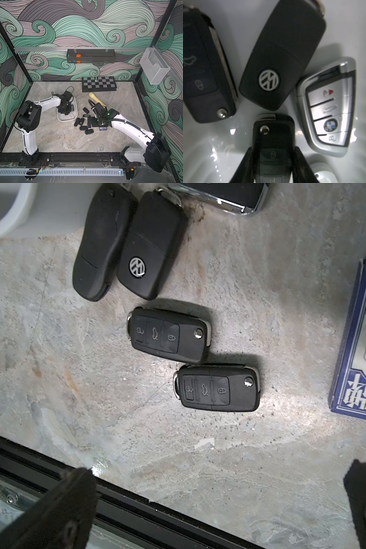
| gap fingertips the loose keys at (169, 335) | 127 mm |
